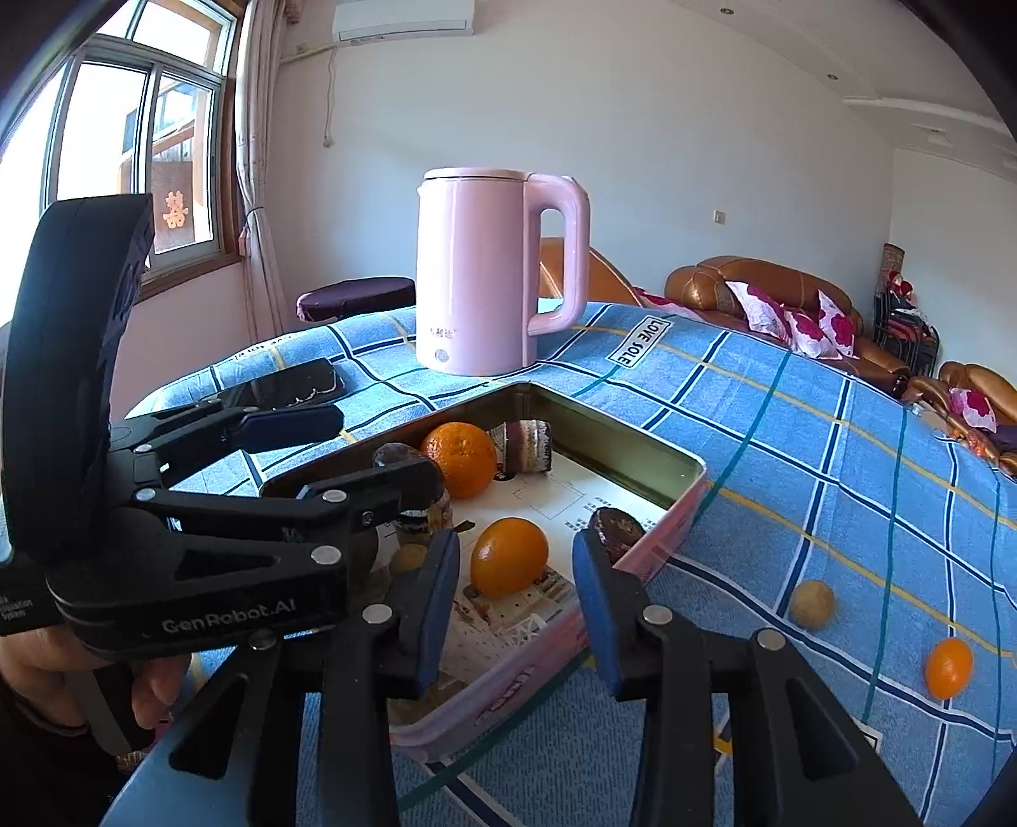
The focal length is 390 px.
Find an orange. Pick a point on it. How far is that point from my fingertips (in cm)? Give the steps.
Where the fingertips would meet: at (516, 545), depth ≈ 12.9 cm
Orange: at (510, 549), depth ≈ 16.9 cm
Forward = object depth - fingertip depth = 16.9 - 12.9 = 4.0 cm
Right of the fingertips ≈ -0.3 cm
Down from the fingertips ≈ 1.3 cm
Distance = sqrt(forward^2 + right^2 + down^2) = sqrt(4.0^2 + (-0.3)^2 + 1.3^2) = 4.2 cm
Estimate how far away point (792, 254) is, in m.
2.258
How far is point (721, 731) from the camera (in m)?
0.110
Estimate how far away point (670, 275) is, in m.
2.285
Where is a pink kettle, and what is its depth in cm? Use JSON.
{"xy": [478, 236], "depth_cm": 33.6}
